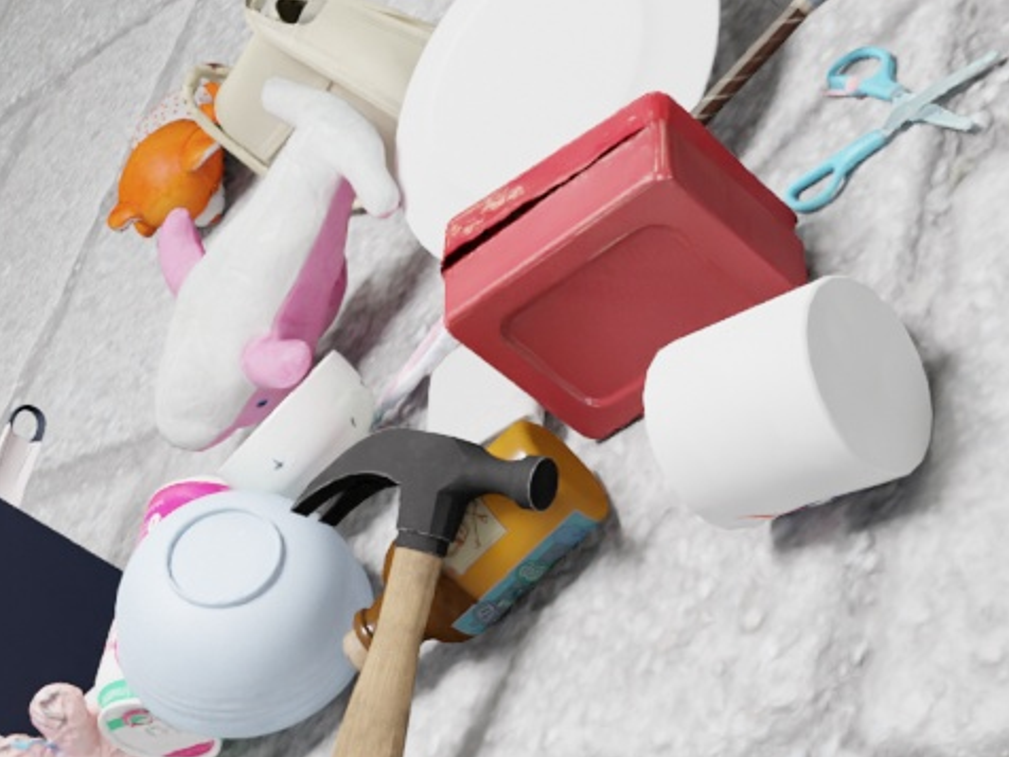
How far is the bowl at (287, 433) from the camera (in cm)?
117.6
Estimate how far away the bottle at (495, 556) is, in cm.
101.4
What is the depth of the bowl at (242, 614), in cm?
109.4
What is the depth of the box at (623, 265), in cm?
100.1
